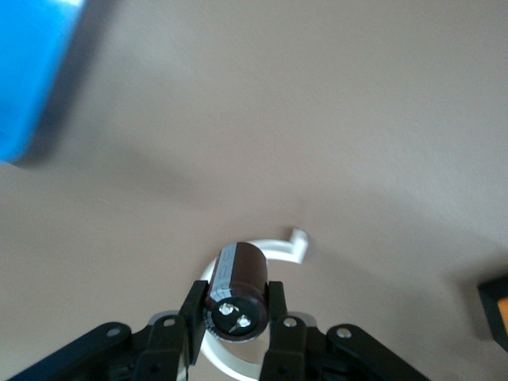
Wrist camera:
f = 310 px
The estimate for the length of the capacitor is 5.2 centimeters.
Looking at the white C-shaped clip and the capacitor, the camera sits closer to the capacitor.
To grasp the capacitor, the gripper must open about 2.6 centimeters.
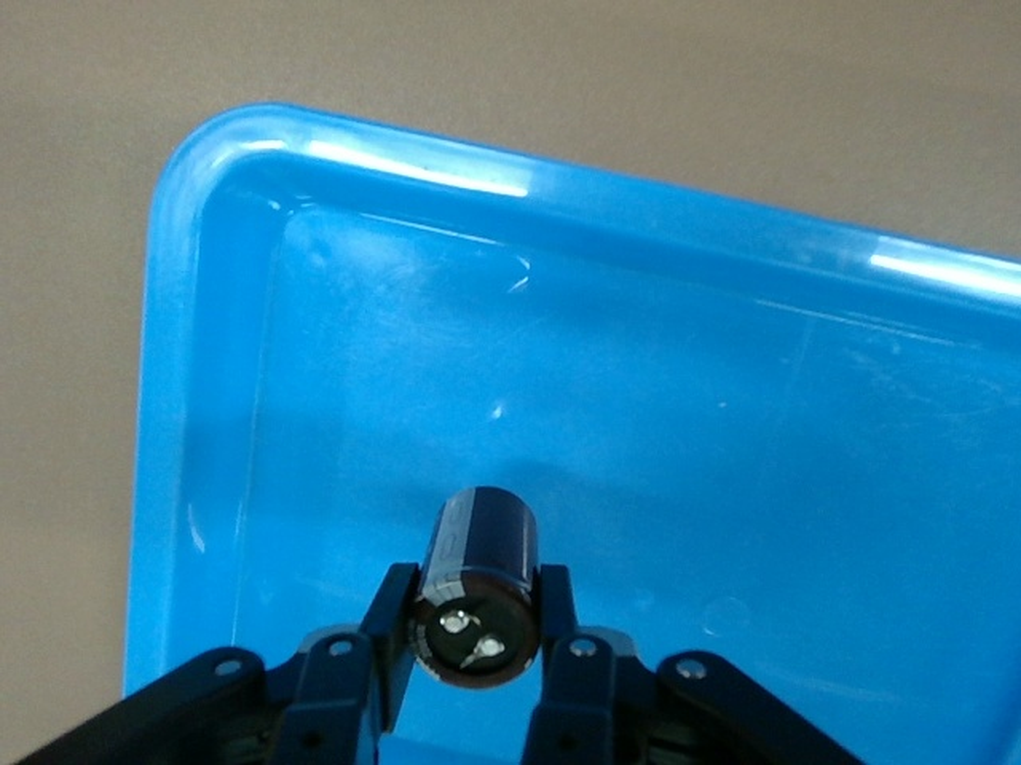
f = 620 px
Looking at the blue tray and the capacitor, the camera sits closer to the capacitor.
